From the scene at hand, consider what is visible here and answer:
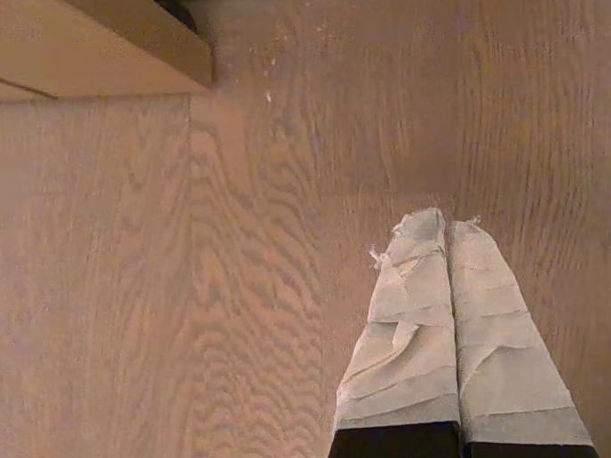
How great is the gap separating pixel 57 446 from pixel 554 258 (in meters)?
0.529

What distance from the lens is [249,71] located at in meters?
0.567

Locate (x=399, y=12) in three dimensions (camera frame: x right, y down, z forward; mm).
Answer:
(88, -201, 540)

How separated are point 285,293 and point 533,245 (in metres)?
0.240

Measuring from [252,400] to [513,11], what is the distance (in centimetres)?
44.5

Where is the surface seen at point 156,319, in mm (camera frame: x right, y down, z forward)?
(-143, 89, 587)

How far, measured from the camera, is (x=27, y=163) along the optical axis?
0.609 metres

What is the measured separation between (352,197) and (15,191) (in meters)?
0.333

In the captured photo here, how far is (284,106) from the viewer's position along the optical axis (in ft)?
1.841

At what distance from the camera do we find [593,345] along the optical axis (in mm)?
509

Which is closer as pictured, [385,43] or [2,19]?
[2,19]

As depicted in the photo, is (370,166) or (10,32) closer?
(10,32)

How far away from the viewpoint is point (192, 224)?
578 mm

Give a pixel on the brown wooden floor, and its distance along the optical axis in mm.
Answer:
(37, 328), 614 mm

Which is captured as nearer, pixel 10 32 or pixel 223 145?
pixel 10 32

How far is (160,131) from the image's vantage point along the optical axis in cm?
58.3

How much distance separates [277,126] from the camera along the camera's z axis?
56.2 centimetres

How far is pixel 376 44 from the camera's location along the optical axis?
54.5cm
